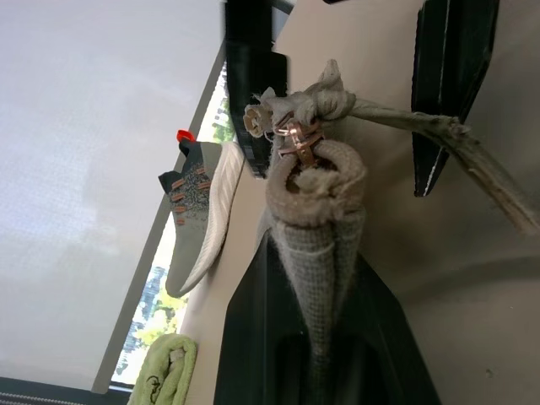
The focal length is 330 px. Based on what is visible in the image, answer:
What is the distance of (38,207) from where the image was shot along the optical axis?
25.63 inches

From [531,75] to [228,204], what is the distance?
0.40m

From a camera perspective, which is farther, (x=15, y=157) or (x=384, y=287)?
(x=15, y=157)

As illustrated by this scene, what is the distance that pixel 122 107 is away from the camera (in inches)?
28.12

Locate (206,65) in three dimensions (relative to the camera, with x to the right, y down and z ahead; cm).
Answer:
(-14.6, -32.9, 77.4)

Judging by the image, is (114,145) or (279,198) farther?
(114,145)

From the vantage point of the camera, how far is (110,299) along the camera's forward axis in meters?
0.66

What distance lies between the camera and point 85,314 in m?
0.65

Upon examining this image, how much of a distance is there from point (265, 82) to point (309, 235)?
0.08 metres

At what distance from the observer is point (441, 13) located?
0.08 meters

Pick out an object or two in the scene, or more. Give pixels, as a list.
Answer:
- cord [415,120]

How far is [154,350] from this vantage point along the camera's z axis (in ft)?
1.30

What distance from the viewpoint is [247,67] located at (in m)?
0.11

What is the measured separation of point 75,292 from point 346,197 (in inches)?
28.60

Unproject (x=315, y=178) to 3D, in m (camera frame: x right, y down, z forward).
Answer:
(0.009, -0.005, 0.062)

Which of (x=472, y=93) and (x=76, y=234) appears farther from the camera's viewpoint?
(x=76, y=234)

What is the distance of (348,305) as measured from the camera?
6.3 centimetres

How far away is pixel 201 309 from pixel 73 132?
488mm
